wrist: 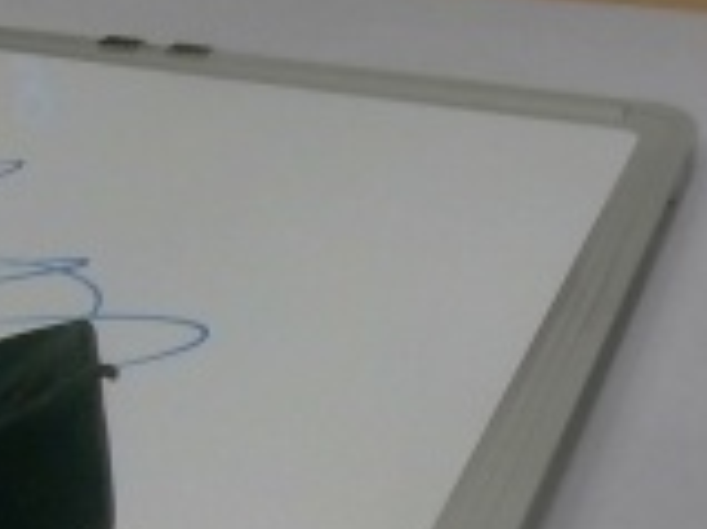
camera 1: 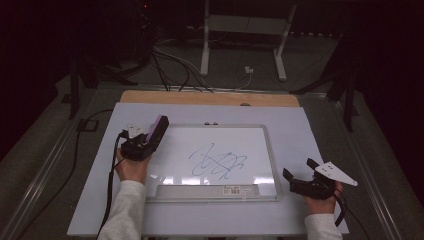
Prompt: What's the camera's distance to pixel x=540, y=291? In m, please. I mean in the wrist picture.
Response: 0.246 meters

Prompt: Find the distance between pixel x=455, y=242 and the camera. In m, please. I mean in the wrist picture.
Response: 0.268 meters

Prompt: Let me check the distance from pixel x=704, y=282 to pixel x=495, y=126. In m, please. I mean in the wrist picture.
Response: 0.097 meters

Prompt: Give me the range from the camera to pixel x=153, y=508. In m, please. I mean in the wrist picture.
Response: 0.208 meters

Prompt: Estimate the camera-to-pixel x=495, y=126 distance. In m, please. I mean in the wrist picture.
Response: 0.315 meters

